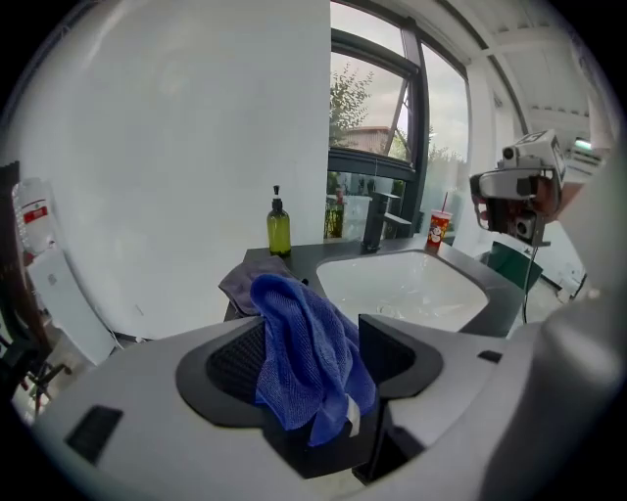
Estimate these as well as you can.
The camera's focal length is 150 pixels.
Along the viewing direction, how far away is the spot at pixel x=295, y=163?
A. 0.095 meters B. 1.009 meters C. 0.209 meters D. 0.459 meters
D. 0.459 meters
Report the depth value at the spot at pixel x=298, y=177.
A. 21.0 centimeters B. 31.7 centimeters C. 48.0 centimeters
C. 48.0 centimeters
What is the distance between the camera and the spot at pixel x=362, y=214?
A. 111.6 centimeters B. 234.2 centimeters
A. 111.6 centimeters
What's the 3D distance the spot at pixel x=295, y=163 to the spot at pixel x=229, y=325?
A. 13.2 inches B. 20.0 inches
B. 20.0 inches
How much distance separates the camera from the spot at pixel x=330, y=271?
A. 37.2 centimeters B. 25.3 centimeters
A. 37.2 centimeters
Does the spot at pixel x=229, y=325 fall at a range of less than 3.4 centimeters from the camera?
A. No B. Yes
A. No
